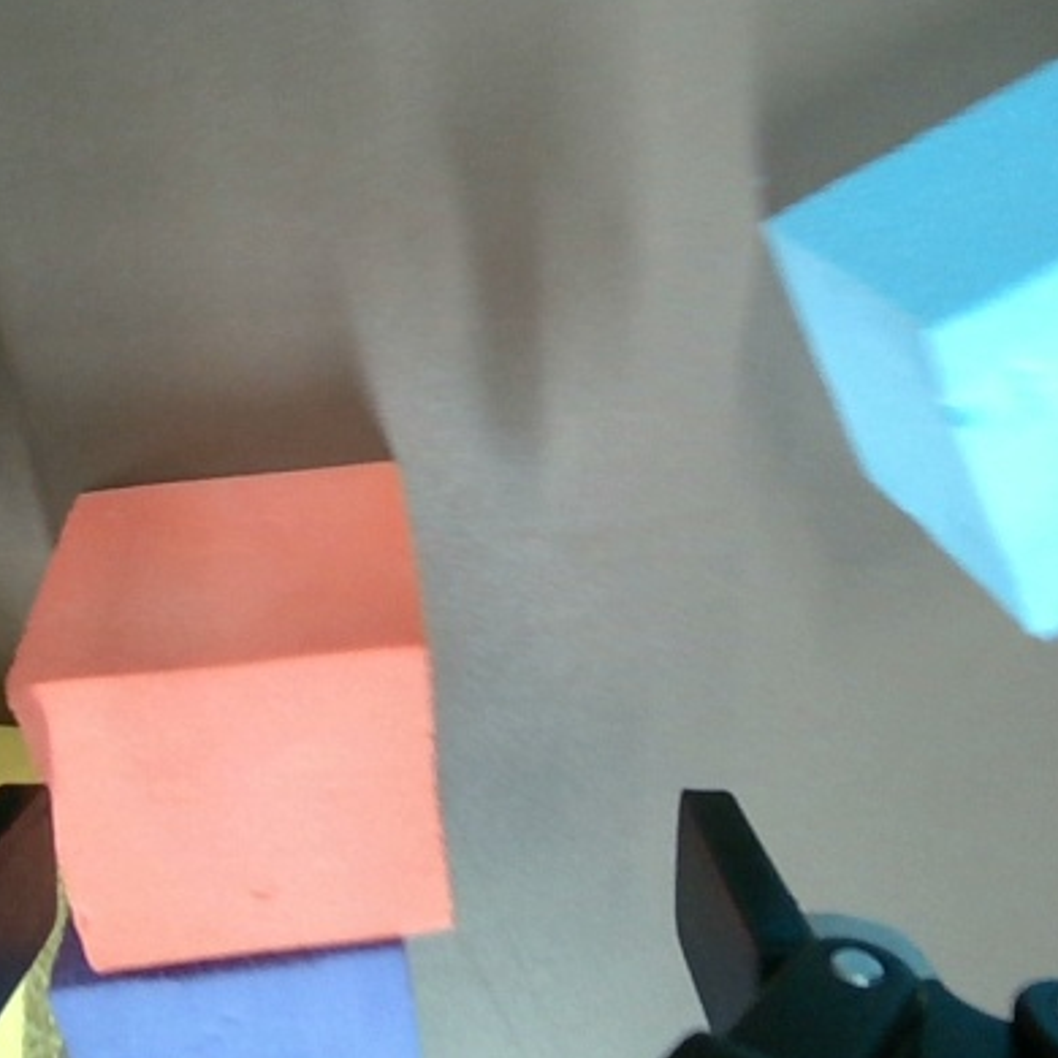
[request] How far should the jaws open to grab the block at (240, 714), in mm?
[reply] 57 mm
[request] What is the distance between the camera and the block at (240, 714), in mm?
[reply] 147 mm
